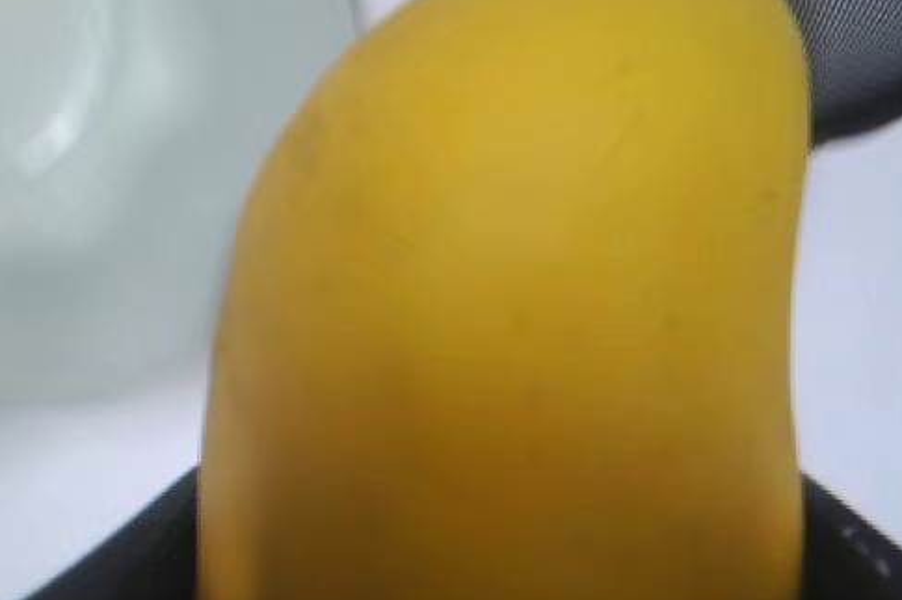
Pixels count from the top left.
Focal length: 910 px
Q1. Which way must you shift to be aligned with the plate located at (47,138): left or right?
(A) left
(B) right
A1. (A)

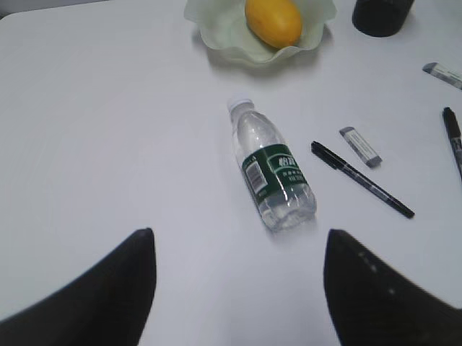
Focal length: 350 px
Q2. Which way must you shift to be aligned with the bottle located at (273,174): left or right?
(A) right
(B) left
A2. (A)

